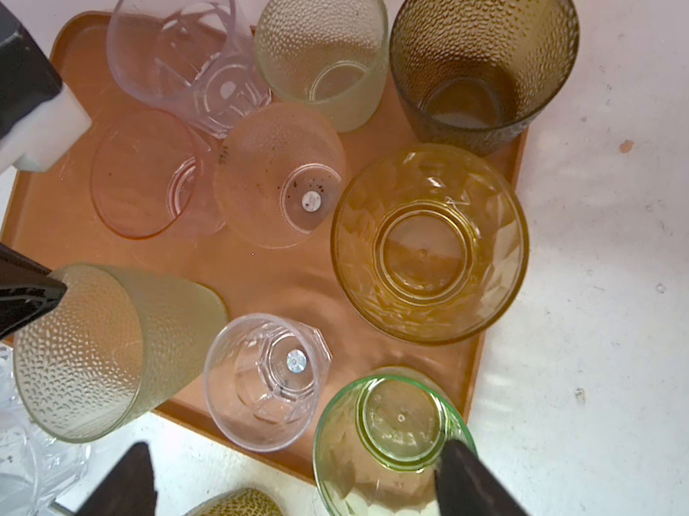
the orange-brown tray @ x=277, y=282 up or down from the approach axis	down
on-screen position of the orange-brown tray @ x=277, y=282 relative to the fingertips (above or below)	above
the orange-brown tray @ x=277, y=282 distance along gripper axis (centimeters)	19.2
